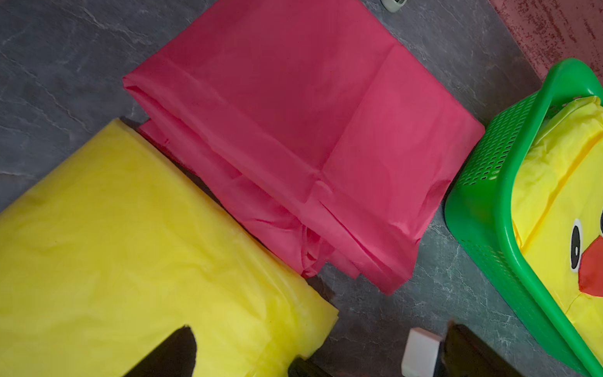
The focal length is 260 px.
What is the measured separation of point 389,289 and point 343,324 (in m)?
0.059

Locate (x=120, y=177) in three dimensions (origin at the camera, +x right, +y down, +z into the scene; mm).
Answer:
(-124, -7, 190)

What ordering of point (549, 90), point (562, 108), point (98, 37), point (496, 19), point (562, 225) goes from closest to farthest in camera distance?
point (98, 37) → point (549, 90) → point (562, 225) → point (562, 108) → point (496, 19)

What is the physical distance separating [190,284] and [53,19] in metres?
0.203

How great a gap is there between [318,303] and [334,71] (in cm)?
18.8

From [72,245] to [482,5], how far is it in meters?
0.553

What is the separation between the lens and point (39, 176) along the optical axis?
0.191 meters

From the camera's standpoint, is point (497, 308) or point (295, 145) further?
point (497, 308)

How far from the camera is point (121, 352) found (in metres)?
0.183

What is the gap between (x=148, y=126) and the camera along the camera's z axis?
8.20 inches

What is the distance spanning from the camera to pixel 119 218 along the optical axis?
0.186 metres

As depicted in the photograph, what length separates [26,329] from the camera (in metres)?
0.168

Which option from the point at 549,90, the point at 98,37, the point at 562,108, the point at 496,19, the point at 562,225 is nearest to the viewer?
the point at 98,37

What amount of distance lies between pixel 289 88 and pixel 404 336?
27.0 cm

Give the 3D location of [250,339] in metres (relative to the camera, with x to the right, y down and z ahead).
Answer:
(-0.039, 0.112, 0.209)

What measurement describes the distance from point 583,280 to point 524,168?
0.162 metres

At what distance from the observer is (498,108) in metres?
0.373

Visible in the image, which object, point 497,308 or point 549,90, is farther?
point 497,308

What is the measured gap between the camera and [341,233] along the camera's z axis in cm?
20.9

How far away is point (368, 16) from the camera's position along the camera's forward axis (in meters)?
0.242

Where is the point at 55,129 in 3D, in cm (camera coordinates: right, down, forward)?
(-17.1, -3.9, 19.5)

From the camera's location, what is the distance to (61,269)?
0.175 m

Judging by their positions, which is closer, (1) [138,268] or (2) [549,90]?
(1) [138,268]
